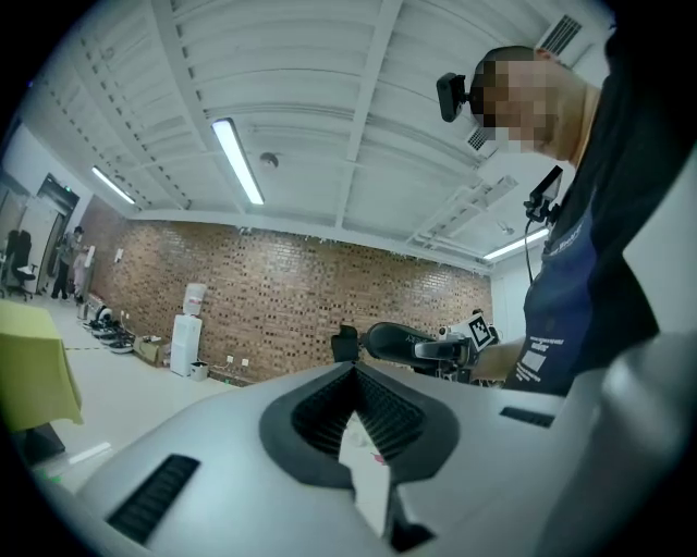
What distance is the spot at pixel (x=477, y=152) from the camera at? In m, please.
0.95

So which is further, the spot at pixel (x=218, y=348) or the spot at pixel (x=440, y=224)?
spot at pixel (x=440, y=224)

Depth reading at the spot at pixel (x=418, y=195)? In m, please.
1.96

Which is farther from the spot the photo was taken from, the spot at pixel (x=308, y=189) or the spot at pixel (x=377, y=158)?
spot at pixel (x=308, y=189)

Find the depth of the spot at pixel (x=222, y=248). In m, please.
2.28

